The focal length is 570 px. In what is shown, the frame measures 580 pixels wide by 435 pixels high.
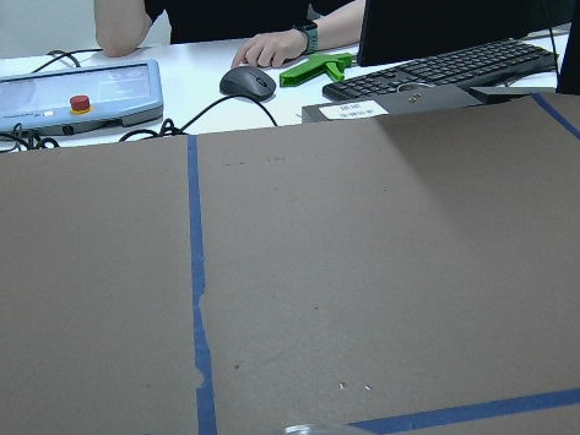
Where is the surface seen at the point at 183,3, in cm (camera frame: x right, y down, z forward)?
(-22.7, -45.6, 121.9)

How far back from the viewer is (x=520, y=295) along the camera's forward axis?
1.315 feet

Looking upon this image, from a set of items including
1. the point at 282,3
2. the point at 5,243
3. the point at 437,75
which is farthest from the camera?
the point at 282,3

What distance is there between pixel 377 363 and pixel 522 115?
16.20 inches

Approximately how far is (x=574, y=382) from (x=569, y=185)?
24.1 cm

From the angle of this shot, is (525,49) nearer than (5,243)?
No

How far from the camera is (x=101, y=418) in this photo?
320mm

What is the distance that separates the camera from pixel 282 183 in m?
0.54

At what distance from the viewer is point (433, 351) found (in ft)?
1.18

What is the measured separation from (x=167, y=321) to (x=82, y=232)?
14.3 centimetres

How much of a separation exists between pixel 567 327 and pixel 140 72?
0.84 meters

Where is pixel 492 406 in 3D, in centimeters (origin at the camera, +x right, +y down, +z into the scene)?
(11.5, 10.8, 32.4)

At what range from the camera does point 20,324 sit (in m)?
0.39

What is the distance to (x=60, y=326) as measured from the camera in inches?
15.10

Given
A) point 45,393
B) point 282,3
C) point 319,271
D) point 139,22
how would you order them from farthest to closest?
point 282,3
point 139,22
point 319,271
point 45,393

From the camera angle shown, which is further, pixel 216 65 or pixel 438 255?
pixel 216 65

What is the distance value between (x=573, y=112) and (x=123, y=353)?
0.55m

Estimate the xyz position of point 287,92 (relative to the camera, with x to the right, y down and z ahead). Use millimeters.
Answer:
(-5, -216, 989)

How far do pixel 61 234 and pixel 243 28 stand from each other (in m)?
0.90

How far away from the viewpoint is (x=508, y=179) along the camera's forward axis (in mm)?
534

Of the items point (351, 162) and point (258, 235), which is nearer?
point (258, 235)

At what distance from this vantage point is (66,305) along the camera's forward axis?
0.40m

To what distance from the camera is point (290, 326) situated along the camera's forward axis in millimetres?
379
